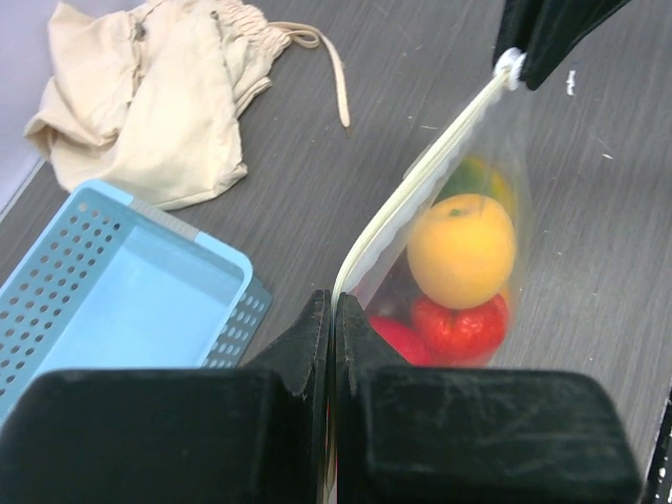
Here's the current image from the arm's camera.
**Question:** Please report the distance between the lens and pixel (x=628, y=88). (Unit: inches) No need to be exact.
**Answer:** It's 16 inches away.

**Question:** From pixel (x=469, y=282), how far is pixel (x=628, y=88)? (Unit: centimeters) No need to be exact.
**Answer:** Looks like 34 centimeters.

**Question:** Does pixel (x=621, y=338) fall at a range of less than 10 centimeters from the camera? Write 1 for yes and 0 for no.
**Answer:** 0

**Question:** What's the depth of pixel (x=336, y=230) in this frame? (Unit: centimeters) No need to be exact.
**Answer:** Looks like 41 centimeters.

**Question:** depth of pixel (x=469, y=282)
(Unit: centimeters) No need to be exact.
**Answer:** The depth is 23 centimeters.

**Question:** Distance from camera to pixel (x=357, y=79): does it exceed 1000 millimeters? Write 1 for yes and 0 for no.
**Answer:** 0

